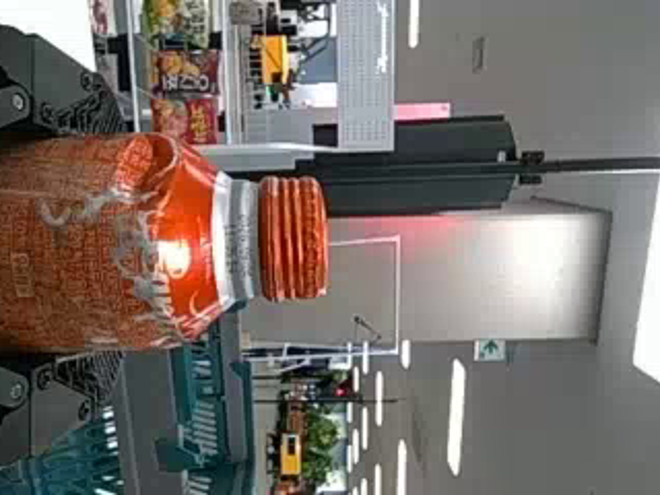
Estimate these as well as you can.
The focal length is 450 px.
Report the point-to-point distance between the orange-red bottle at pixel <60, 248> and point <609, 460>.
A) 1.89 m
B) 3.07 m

B

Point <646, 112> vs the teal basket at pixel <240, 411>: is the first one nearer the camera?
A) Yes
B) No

B

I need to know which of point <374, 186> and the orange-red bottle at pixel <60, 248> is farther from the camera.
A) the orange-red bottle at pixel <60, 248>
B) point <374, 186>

B

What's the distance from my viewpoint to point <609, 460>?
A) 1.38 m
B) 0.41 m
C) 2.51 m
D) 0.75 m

C

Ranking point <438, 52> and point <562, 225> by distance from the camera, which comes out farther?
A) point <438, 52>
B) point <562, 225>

A

